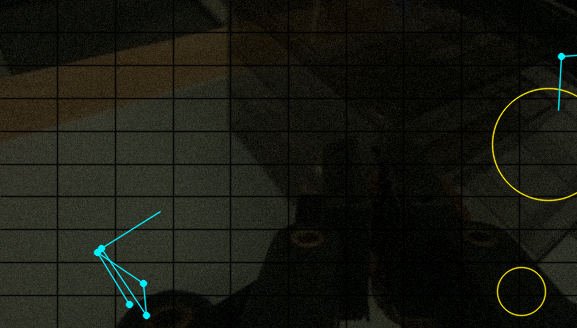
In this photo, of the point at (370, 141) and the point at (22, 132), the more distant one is the point at (22, 132).
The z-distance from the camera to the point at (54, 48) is 139.1 cm.
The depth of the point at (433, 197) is 7.7 cm.
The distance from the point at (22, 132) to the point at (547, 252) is 34.6 cm.
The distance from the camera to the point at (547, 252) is 19.2 cm.
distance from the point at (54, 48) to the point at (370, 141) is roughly 148.4 cm
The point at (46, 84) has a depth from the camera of 35.0 cm.
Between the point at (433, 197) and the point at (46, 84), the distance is 35.8 cm.
